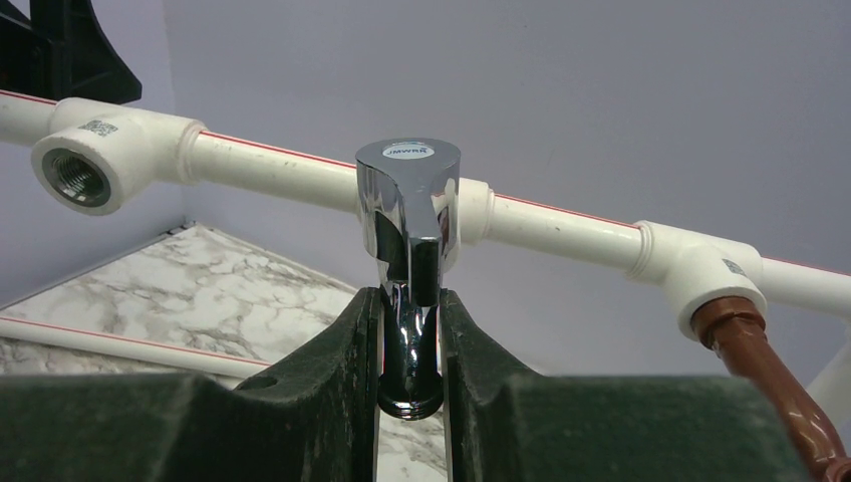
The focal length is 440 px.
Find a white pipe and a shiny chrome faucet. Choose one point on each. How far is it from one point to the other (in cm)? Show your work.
White pipe: pixel (104, 343), depth ≈ 54.5 cm
Shiny chrome faucet: pixel (405, 166), depth ≈ 11.8 cm
Offset in the image plane ≈ 43.0 cm
Depth offset = 54.5 - 11.8 = 42.7 cm
Distance = sqrt(offset in the image plane^2 + depth offset^2) = sqrt(43.0^2 + 42.7^2) = 60.6 cm
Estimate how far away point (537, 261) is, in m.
0.622
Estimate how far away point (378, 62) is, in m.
0.588
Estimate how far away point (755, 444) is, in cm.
3.1
